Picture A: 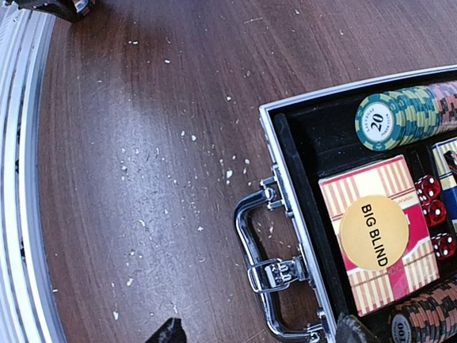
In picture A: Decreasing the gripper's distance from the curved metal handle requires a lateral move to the right.
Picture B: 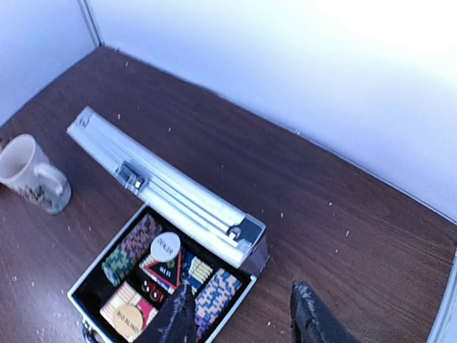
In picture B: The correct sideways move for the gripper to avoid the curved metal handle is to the right.
